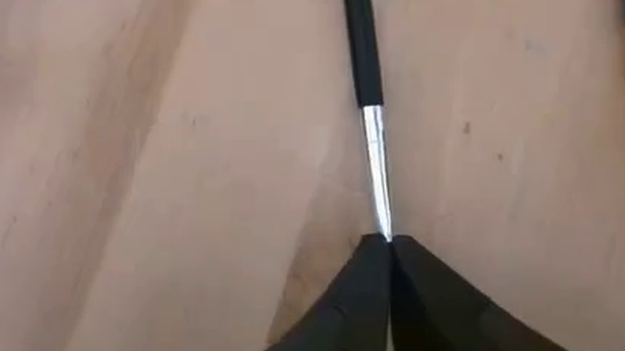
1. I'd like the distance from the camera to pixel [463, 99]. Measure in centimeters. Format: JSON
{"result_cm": 11.2}
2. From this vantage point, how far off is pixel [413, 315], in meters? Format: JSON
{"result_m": 0.077}
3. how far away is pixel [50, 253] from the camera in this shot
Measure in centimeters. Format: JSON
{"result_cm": 11.8}
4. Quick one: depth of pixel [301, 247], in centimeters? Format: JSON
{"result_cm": 11.2}
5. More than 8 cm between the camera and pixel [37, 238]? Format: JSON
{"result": true}
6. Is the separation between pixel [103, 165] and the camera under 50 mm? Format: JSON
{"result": false}
